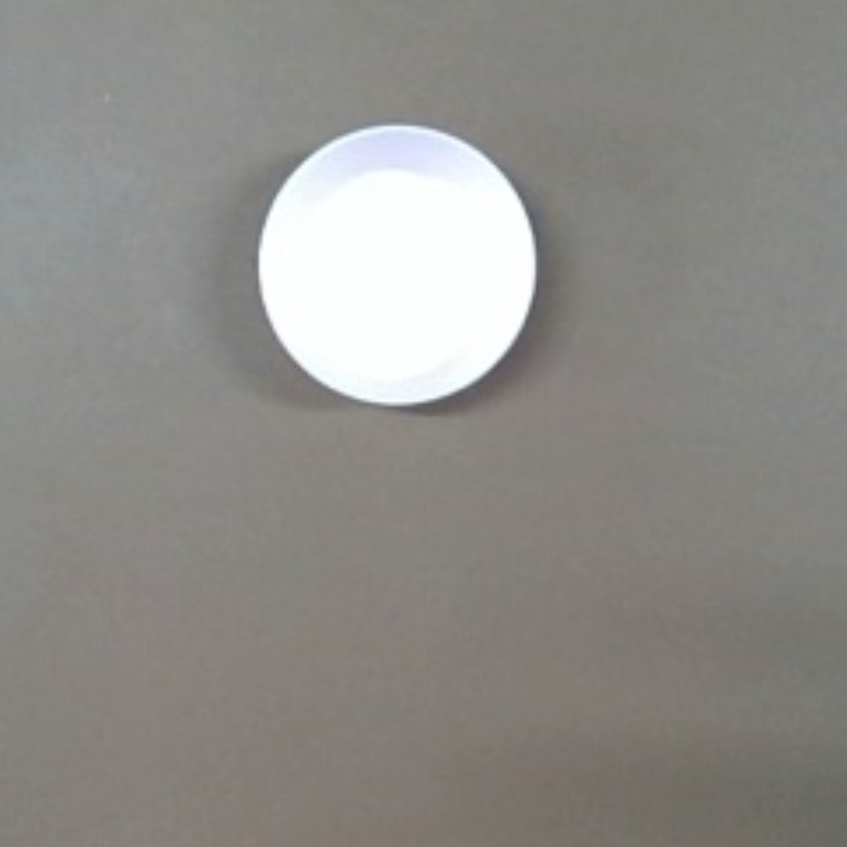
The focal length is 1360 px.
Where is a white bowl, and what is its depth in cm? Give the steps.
Pixel: (400, 246)
Opposite edges: (397, 127), (397, 404)
Size in the image = 404 − 127 = 277 px
Actual size ≈ 12.1 cm
Depth = focal length × actual size ÷ size in the image = 1360 × 12.1 ÷ 277 = 59.4 cm
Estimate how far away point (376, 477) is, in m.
0.65
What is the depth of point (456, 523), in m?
0.65
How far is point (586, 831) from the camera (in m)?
0.66
